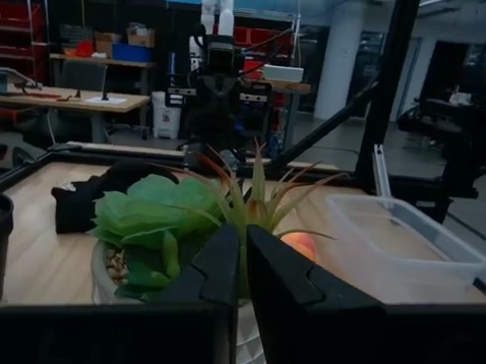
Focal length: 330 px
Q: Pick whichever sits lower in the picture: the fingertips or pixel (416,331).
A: Pixel (416,331)
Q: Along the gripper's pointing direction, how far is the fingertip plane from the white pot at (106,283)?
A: 0.055m
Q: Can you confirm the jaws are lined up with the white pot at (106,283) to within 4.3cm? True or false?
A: False
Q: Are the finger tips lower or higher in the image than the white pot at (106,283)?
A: Higher
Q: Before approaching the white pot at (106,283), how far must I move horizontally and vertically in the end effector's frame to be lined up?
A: Left 0.070m, down 0.056m
